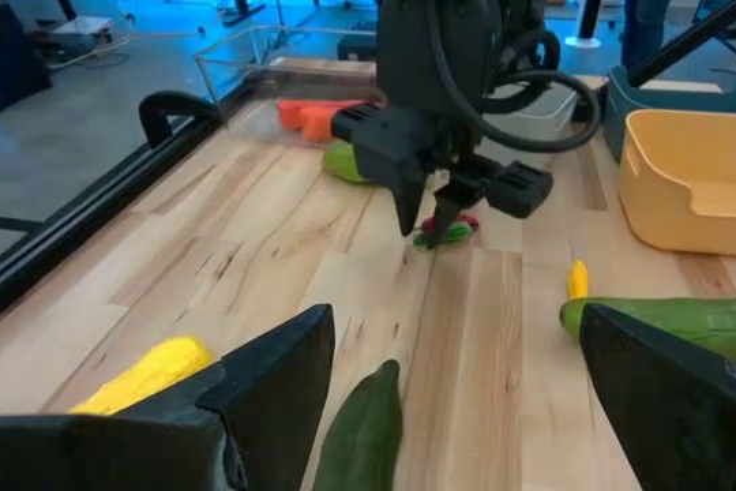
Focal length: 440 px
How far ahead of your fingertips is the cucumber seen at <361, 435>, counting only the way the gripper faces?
96mm.
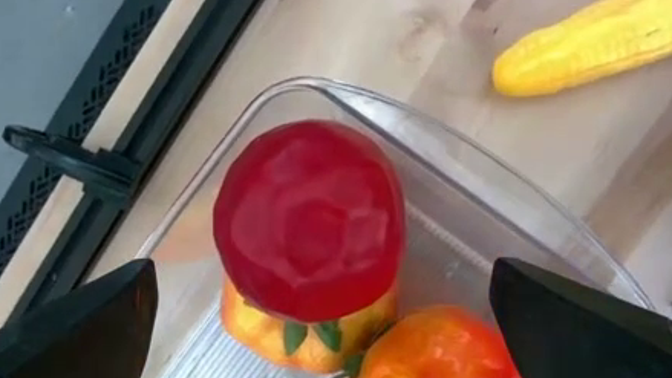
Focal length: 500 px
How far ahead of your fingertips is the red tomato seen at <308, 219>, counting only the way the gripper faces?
41mm.
